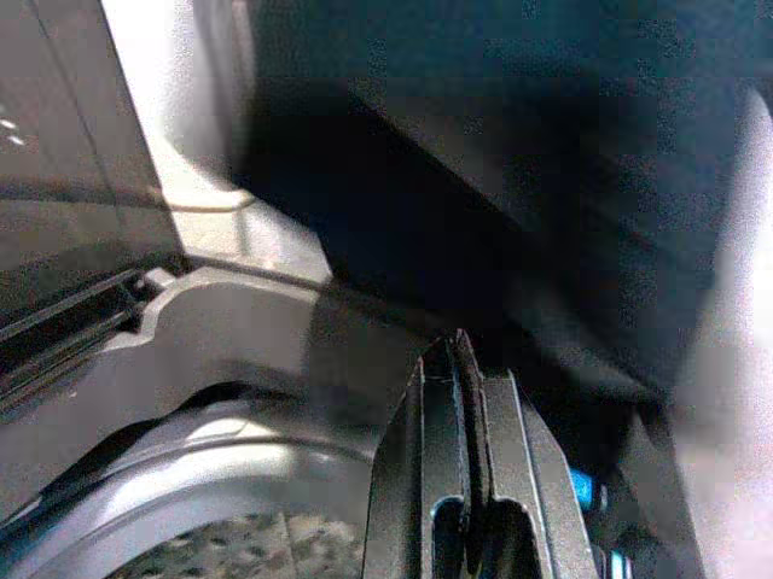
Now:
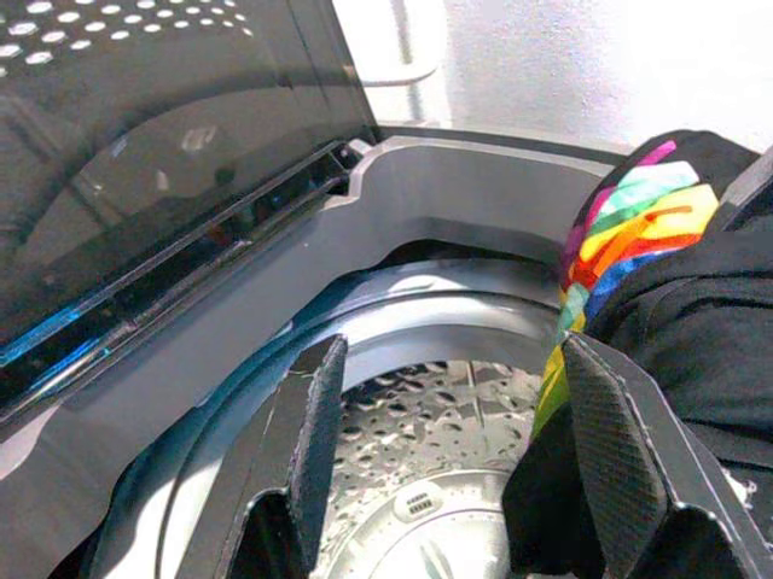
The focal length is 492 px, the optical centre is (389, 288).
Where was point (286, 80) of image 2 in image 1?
[68, 196]
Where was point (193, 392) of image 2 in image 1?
out of view
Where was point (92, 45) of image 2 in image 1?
out of view
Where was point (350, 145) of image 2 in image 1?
[149, 275]
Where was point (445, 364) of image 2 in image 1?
[254, 516]
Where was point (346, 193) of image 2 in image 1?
[136, 331]
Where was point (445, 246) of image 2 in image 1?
[256, 389]
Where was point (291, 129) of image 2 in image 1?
[69, 254]
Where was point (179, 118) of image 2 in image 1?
out of view
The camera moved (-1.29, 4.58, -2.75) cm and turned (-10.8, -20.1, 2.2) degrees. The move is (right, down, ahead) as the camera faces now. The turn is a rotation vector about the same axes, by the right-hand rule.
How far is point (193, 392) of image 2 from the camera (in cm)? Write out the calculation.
In image 1: out of view, so can't triangulate
Depth by eye ≈ 36.4 cm
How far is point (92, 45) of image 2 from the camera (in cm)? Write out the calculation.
In image 1: out of view, so can't triangulate
Depth by eye ≈ 28.7 cm
